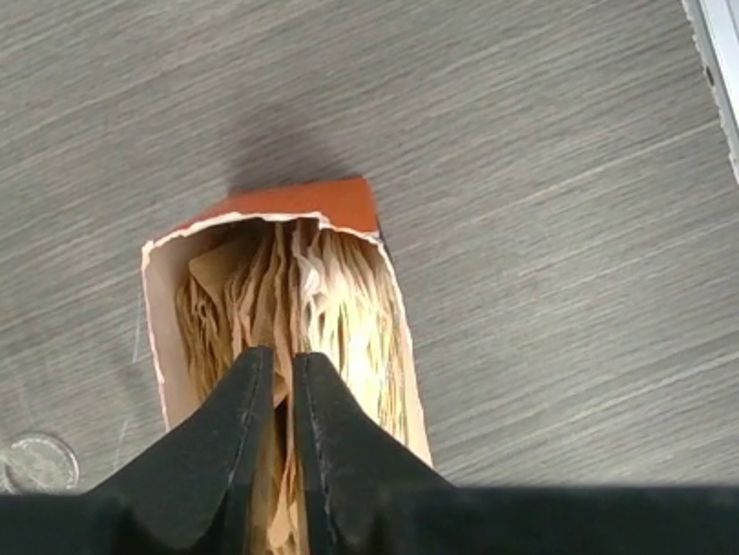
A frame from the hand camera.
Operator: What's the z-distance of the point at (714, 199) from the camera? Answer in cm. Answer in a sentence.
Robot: The depth of the point at (714, 199) is 31.1 cm.
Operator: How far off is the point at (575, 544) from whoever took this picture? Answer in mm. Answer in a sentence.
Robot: The estimated depth of the point at (575, 544) from the camera is 34 mm.
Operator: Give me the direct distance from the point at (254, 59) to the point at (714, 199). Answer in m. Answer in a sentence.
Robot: distance from the point at (254, 59) to the point at (714, 199) is roughly 0.181 m
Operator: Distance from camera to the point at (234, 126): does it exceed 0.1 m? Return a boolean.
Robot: True
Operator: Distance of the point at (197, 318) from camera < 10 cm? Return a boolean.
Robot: False
